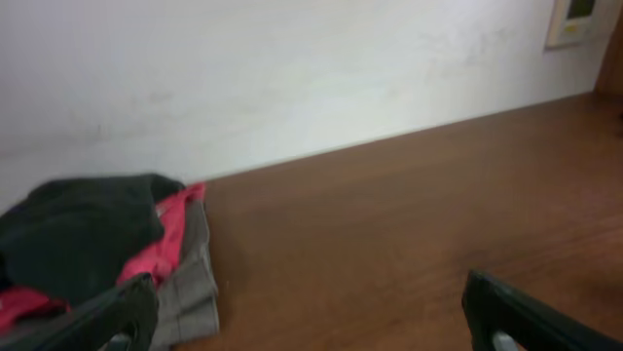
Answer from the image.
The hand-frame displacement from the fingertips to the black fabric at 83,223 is 208 mm to the left, 91 mm down and 164 mm forward.
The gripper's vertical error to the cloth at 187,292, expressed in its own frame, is 157 mm down.
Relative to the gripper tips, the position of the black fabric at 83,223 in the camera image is higher.
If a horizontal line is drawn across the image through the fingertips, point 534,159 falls above it.
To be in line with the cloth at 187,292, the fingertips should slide 119 mm to the left.
